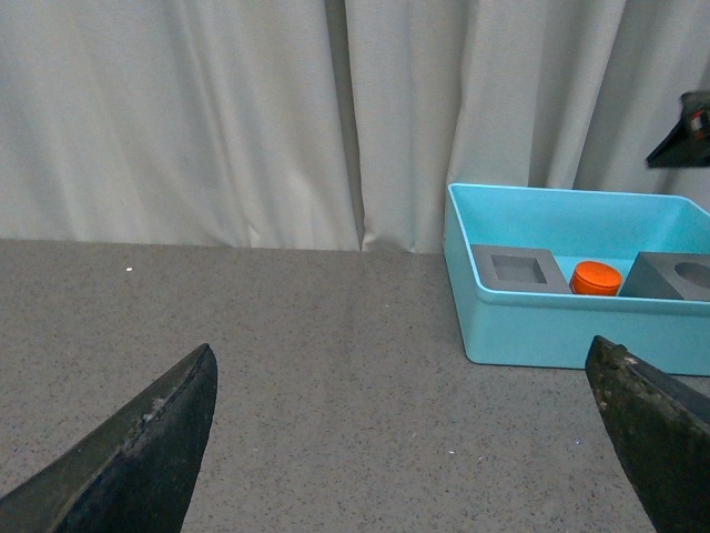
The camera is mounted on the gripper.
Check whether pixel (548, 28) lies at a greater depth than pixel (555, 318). Yep.
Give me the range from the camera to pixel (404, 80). 50.9 cm.
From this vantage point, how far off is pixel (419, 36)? 49.7 cm.
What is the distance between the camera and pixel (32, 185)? 60.8 cm.
